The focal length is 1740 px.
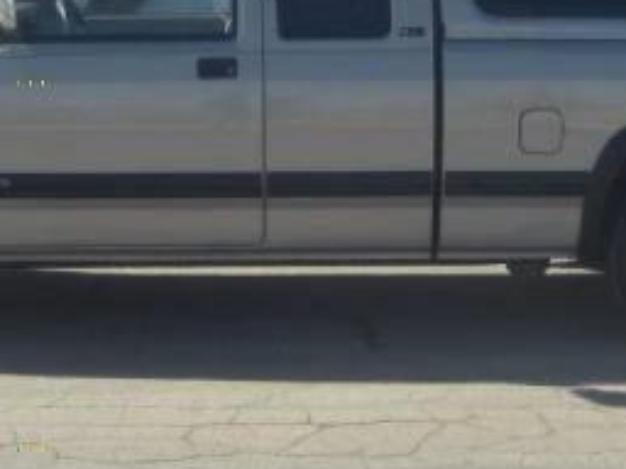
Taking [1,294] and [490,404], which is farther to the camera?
[1,294]

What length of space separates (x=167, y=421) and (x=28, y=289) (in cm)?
253

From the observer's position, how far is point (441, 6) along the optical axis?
24.1 feet

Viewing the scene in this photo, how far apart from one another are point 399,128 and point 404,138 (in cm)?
5

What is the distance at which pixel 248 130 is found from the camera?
7.27 meters

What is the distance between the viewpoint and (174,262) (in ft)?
24.6

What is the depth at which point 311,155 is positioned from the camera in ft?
24.0

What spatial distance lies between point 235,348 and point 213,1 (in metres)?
1.52

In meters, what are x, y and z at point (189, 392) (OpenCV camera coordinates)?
(-0.49, 0.62, 6.93)

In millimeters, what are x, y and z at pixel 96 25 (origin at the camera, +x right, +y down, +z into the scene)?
(-910, -879, 7302)

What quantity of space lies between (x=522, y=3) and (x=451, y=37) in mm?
378

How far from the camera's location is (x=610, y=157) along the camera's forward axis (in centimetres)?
738

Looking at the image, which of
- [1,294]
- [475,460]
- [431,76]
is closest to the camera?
[475,460]

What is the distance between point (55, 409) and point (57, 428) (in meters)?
0.28

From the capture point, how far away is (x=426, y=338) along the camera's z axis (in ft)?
25.8

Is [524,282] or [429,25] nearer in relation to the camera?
[429,25]

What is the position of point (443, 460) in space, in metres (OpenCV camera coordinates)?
(0.45, 0.78, 6.05)

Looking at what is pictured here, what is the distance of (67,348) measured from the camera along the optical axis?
25.1 feet

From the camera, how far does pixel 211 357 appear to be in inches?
295

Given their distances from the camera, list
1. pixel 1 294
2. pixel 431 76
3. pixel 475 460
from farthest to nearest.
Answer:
1. pixel 1 294
2. pixel 431 76
3. pixel 475 460

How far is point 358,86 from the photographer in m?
7.27

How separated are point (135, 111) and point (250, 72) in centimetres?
50
